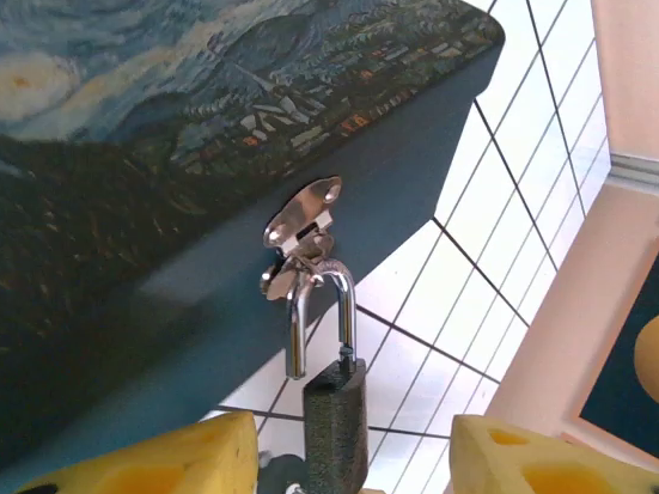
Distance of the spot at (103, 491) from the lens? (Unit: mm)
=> 62
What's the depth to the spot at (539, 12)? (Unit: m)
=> 0.426
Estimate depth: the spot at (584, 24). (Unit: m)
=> 0.499
